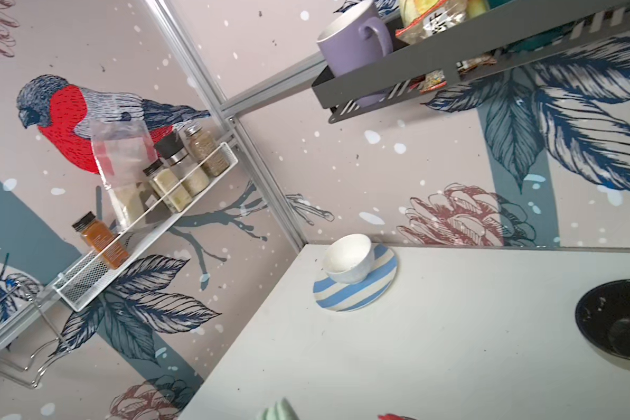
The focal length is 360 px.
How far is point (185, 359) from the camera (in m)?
0.88
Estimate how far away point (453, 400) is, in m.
0.51
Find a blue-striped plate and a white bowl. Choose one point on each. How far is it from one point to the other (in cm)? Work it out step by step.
Blue-striped plate: at (336, 296), depth ≈ 79.3 cm
White bowl: at (347, 262), depth ≈ 81.5 cm
Offset across the image ≈ 7.4 cm
Depth offset = 81.5 − 79.3 = 2.2 cm
Straight-line distance = √(offset across the image² + depth offset²) = √(7.4² + 2.2²) = 7.7 cm
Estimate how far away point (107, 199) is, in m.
0.76
